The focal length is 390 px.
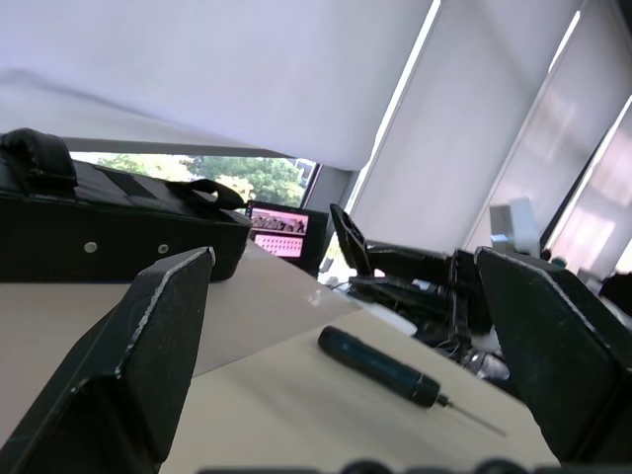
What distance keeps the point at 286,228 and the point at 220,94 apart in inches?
15.95

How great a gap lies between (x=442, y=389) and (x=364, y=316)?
18.7 cm

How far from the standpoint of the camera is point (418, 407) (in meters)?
0.481

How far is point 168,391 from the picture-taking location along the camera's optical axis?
7.3 centimetres

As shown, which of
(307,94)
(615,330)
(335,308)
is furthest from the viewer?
(307,94)

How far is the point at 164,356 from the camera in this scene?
0.232 feet

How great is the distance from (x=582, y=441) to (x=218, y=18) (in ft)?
3.171

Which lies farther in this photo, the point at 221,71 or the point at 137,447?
the point at 221,71

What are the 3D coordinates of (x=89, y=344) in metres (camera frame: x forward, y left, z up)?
(0.062, 0.036, -0.018)

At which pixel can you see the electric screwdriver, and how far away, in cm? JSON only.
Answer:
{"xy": [384, 368], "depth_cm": 48.9}

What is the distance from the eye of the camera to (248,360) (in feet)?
1.411

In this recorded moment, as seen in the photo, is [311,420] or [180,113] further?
[180,113]

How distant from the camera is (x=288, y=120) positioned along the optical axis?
1155 mm

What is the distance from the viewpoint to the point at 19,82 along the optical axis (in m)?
0.624

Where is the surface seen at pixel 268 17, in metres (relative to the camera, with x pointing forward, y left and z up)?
(0.954, 0.118, 0.524)

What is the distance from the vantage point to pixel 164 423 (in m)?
0.071

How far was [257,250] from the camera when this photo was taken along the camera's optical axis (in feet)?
2.515

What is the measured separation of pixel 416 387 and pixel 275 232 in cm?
70.1
